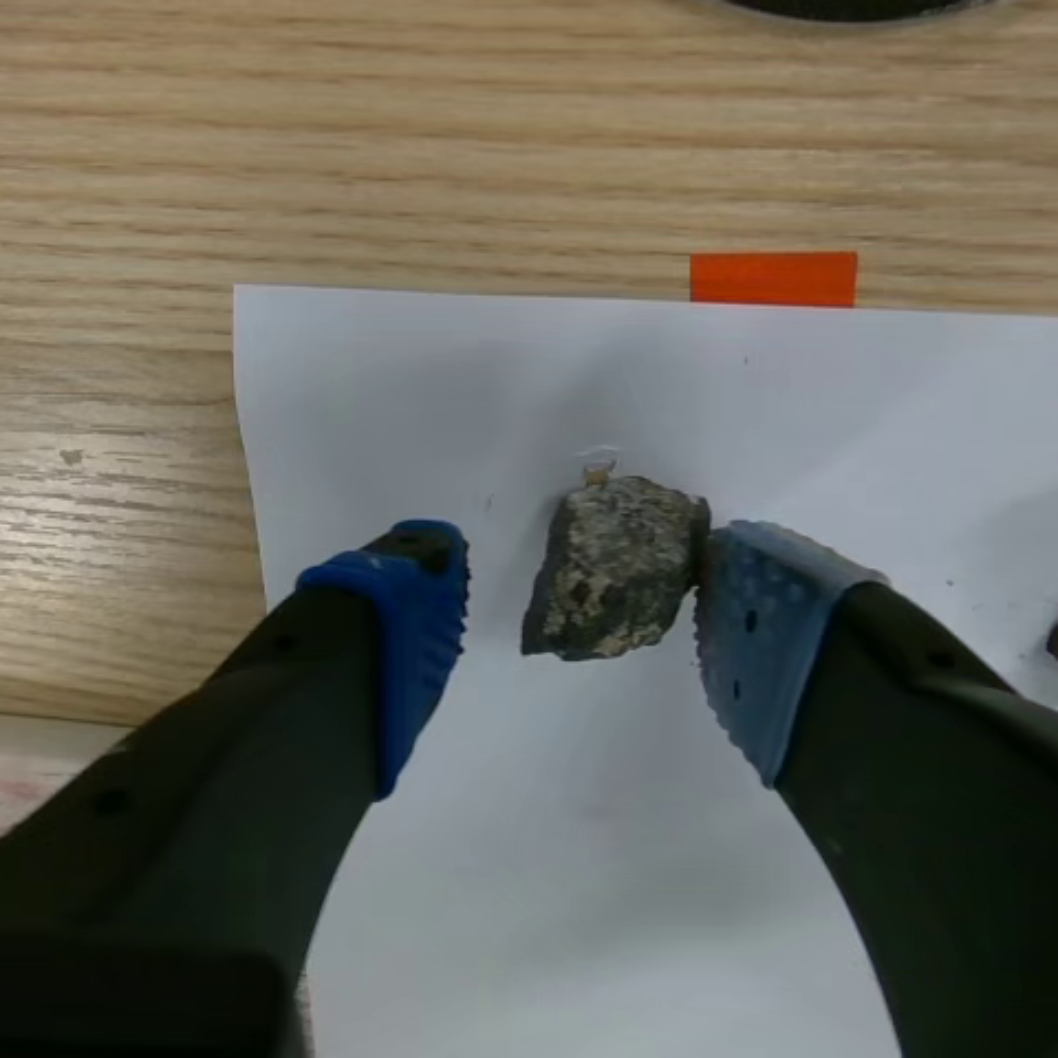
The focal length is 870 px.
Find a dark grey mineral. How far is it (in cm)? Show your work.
Location: (627, 538)
Edges: (593, 658), (643, 480)
Size in pixels = √((643 − 593)² + (658 − 480)²) = 185 px
Physical size ≈ 2.5 cm
Depth = focal length × physical size ÷ size in pixels = 870 × 2.5 ÷ 185 = 11.8 cm
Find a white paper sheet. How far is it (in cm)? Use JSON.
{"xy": [578, 880], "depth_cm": 15.9}
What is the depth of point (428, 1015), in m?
0.182
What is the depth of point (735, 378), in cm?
11.4
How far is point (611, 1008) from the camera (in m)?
0.173
